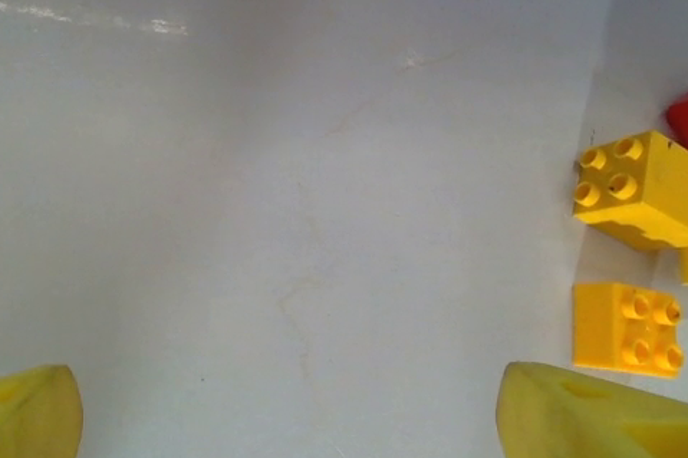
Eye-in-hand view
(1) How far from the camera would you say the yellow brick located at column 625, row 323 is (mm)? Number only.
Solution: 203
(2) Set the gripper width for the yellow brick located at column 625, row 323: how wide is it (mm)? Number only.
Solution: 36
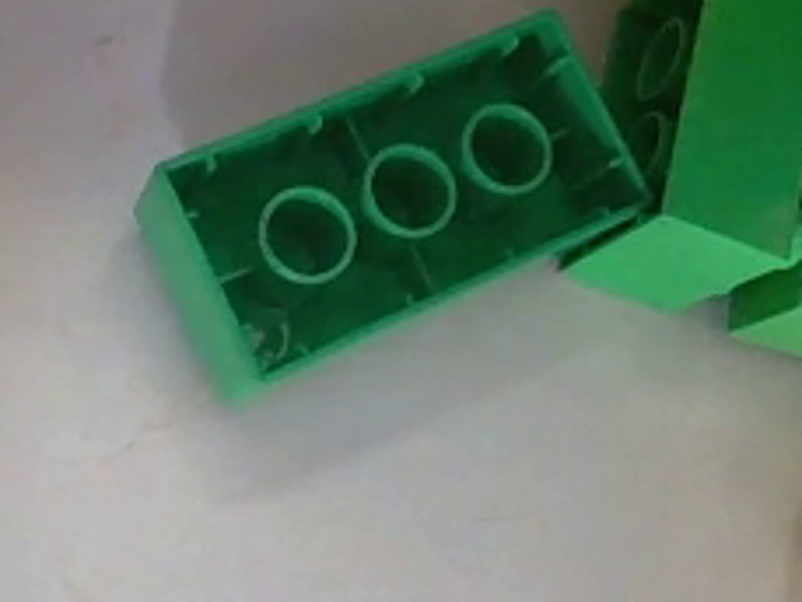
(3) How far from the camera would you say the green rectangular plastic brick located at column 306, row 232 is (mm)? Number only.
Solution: 183
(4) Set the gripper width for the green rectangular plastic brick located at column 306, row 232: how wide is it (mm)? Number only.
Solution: 30
